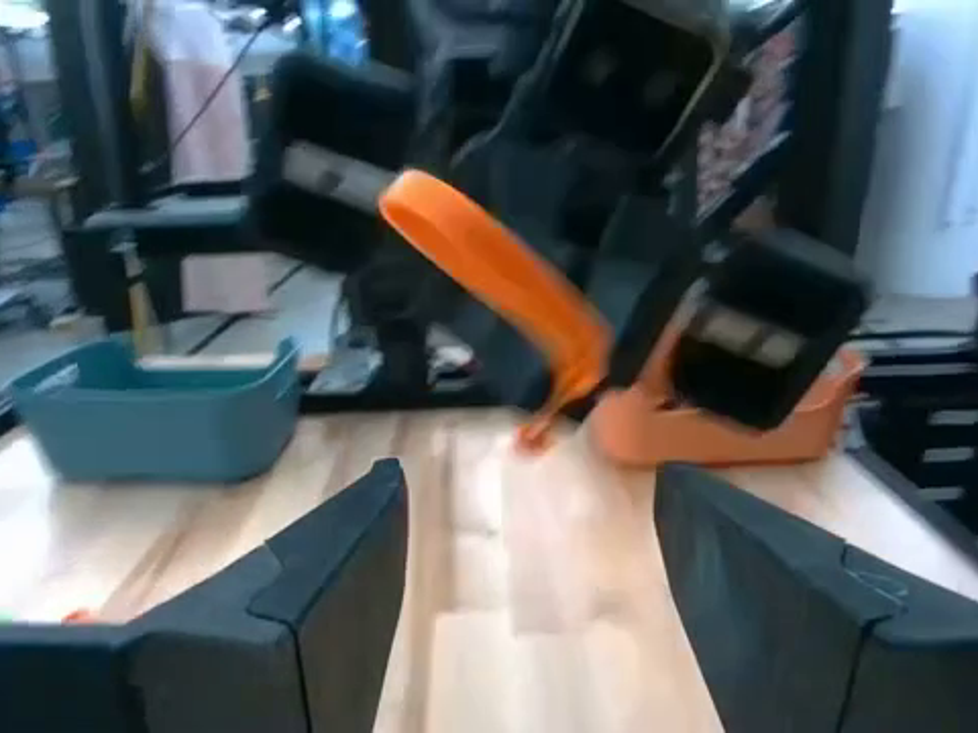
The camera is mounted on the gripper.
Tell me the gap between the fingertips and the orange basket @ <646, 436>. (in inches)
15.7 in
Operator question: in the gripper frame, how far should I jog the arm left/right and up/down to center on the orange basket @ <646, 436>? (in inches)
right: 4.6 in, then down: 6.1 in
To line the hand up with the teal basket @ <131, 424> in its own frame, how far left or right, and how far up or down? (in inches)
left: 10.2 in, then down: 5.6 in
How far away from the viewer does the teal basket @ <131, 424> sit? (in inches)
18.7 in
